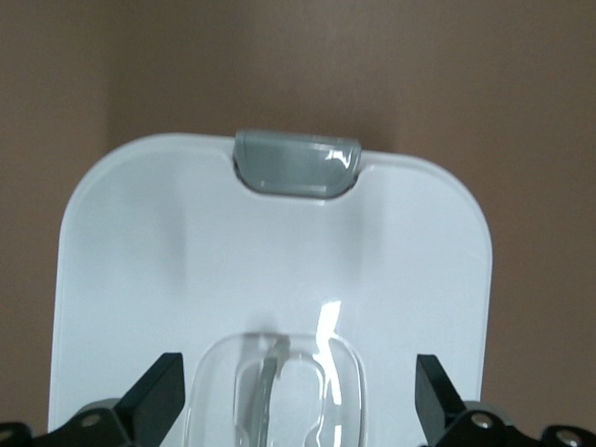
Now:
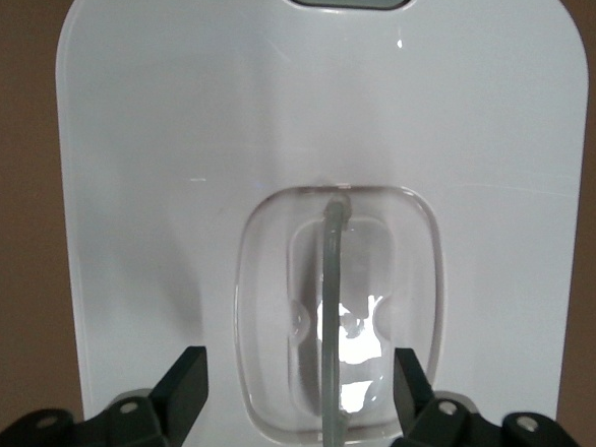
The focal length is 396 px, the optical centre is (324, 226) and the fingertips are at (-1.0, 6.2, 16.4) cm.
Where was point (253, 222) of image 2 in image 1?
[208, 358]
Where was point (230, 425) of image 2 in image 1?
out of view
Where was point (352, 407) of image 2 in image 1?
out of view
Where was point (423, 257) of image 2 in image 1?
[350, 393]
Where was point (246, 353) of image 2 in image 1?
out of view
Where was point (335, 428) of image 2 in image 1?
out of view
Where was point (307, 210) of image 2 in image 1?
[254, 351]
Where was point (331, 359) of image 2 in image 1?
out of view
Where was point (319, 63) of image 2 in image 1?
[271, 237]
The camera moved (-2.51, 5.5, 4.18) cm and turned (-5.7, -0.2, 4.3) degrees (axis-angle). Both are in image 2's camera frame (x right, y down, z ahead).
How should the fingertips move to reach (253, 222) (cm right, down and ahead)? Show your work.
Match in image 1: (208, 358)
Lens distortion: small
With the camera's turn undone = (208, 358) rotated by (5.7, 0.2, -4.3) degrees = (221, 323)
Disparity in y = 323 − 222 = 101 px
Pixels from centre = 323 − 226 = 97 px
Depth = (focal length × move down − pixels from centre × move ahead) ÷ disparity = (396 × 5.5 − 97 × 4.18) ÷ 101 = (2178 − 405.46) ÷ 101 = 1772.54 ÷ 101 = 17.5 cm
Right of the camera = (x − centre x) × depth ÷ focal length = (253 − 324) × 17.5 ÷ 396 = -3.1 cm
Down from the camera = (y − centre y) × depth ÷ focal length = (222 − 226) × 17.5 ÷ 396 = -0.2 cm
From the fingertips = (right, down, depth) − fingertips = (-3.1, -0.2, 17.5) − (-1.0, 6.2, 16.4) = (-2.1, -6.4, 1.1) cm
Between the fingers? no
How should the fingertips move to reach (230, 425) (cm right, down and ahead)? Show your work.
Match in image 1: out of view, so can't triangulate
Estimated depth ≈ 18.7 cm
Right of the camera = (x − centre x) × depth ÷ focal length = (230 − 324) × 18.7 ÷ 396 = -4.4 cm
Down from the camera = (y − centre y) × depth ÷ focal length = (425 − 226) × 18.7 ÷ 396 = 9.4 cm
From the fingertips = (right, down, depth) − fingertips = (-4.4, 9.4, 18.7) − (-1.0, 6.2, 16.4) = (-3.4, 3.2, 2.3) cm
Between the fingers? no
